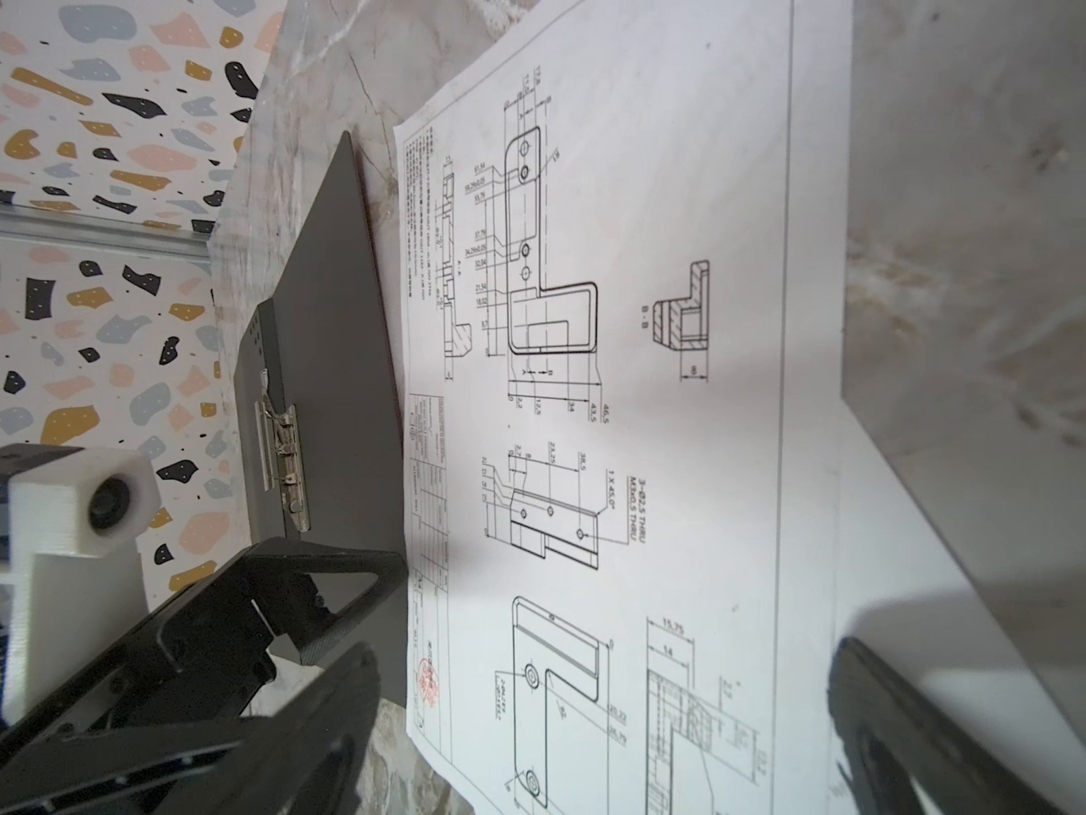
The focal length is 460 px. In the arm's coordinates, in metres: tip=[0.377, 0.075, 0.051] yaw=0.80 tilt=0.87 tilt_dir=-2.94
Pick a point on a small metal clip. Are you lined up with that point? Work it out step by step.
Small metal clip: at (282, 452)
Where the gripper would land if lowered straight down: (697, 605)
Offset right in the image ≈ -0.409 m
Offset up in the image ≈ 0.004 m
Image right, in the arm's axes = (cos(yaw), sin(yaw)) = (cos(0.80), sin(0.80)) = (0.697, 0.717)
Image up, in the arm's axes = (-sin(yaw), cos(yaw)) = (-0.717, 0.697)
Move = offset right × image right + offset up × image up = -0.409 × (0.697, 0.717) + 0.004 × (-0.717, 0.697) = (-0.288, -0.290) m
Target = tip + move = (0.377, 0.075) + (-0.288, -0.290) = (0.089, -0.215) m
Length of the move = √((-0.288)² + (-0.290)²) = 0.409 m
Lined up (within 0.02 m)? 0.409 ≥ 0.02, so no
